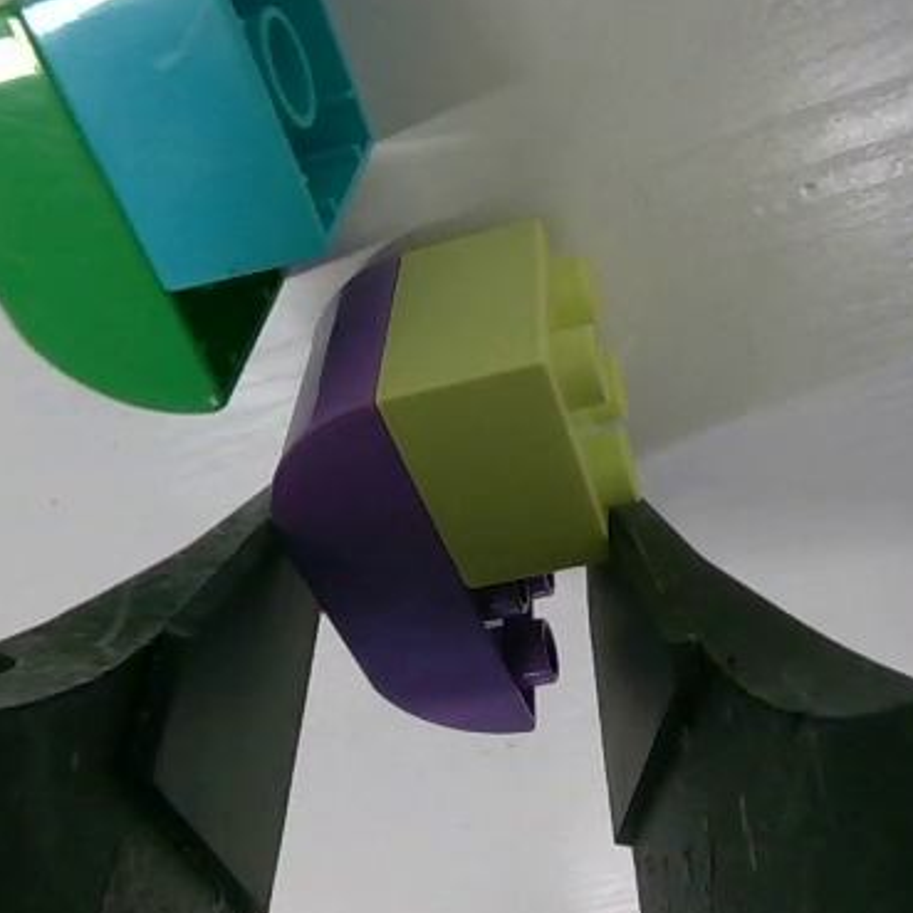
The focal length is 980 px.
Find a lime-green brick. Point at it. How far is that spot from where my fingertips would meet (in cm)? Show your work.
Where the fingertips would meet: pixel (453, 494), depth ≈ 14.9 cm
Lime-green brick: pixel (501, 389), depth ≈ 10.5 cm
Ahead = object depth - fingertip depth = 10.5 - 14.9 = -4.4 cm
Right of the fingertips ≈ 0.7 cm
Down from the fingertips ≈ -1.7 cm
Total distance = √(ahead² + right² + down²) = √((-4.4)² + 0.7² + (-1.7)²) = 4.8 cm
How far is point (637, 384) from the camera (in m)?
0.145
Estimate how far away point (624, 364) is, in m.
0.143
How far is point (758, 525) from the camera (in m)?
0.159
